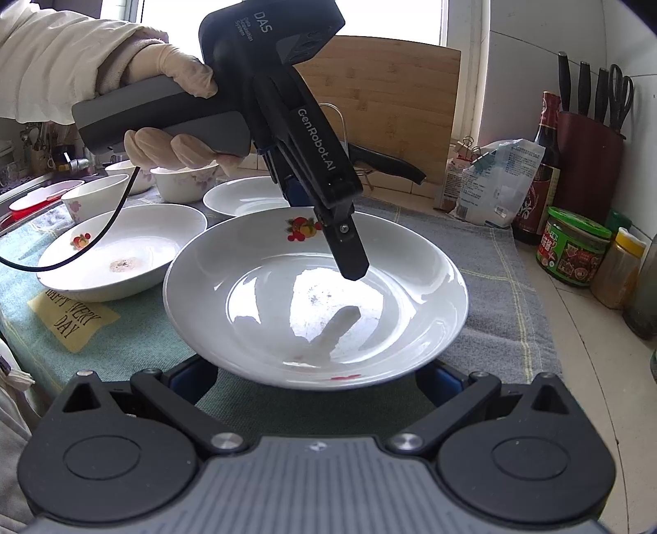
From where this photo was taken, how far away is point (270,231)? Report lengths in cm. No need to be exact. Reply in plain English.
It's about 22 centimetres away.
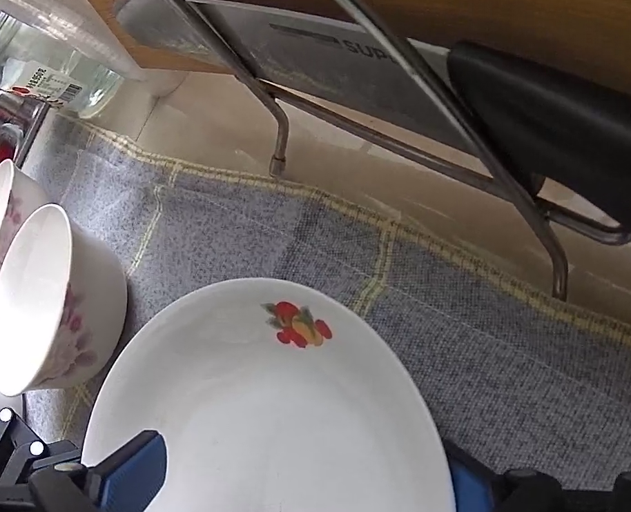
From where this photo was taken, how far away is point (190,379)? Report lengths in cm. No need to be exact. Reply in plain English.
It's about 19 centimetres away.
